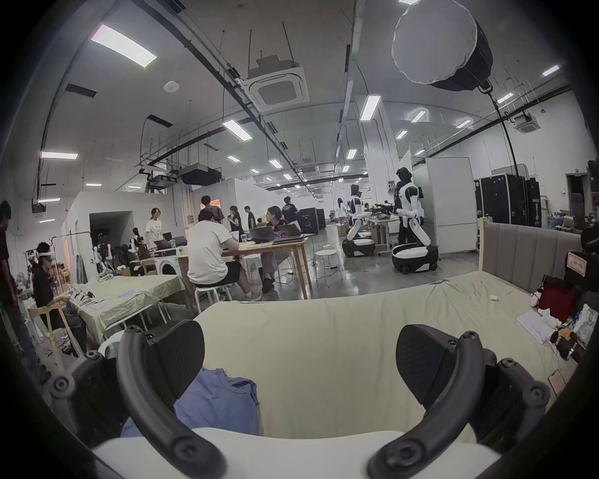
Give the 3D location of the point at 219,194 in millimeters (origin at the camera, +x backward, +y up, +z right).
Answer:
(-6696, 1883, -3337)

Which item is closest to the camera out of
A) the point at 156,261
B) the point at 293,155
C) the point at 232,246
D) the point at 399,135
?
the point at 232,246

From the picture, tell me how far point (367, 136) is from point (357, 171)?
2467 mm

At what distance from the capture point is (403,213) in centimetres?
212.0

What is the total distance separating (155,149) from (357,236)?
7.939 metres

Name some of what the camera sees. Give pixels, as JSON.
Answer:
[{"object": "shirt", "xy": [217, 402]}]

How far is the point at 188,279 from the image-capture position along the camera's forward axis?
1.831 m

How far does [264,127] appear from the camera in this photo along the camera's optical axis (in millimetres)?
4551

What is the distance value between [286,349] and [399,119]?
7774mm

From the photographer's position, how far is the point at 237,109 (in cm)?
402.5

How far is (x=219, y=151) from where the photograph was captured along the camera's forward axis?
7.020m

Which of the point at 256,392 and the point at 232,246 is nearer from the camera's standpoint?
the point at 256,392

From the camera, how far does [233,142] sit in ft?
21.208

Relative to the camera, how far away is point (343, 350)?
578 millimetres

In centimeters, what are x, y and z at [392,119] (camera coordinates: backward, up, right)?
(-514.9, 460.0, 354.5)

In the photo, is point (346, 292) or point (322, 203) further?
point (322, 203)

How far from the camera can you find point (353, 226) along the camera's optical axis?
3670 millimetres
